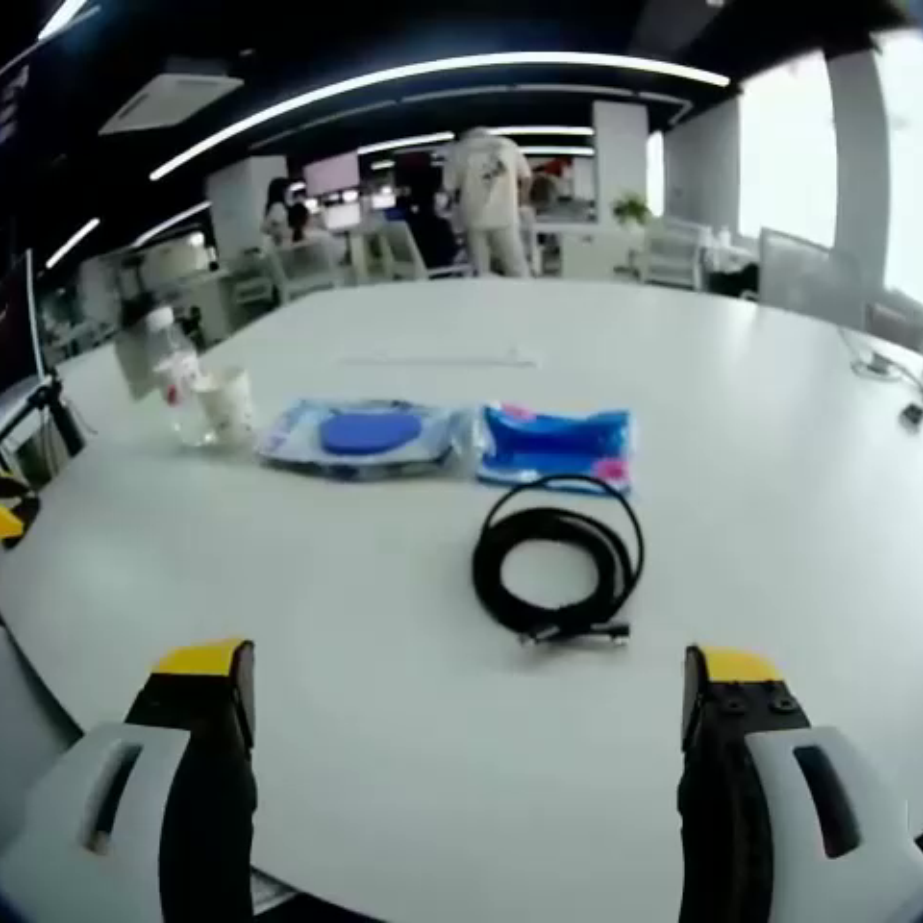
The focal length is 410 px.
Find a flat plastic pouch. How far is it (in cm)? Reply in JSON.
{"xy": [552, 445], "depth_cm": 34.8}
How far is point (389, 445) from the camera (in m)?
0.376
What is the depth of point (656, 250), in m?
2.554
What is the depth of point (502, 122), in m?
4.005
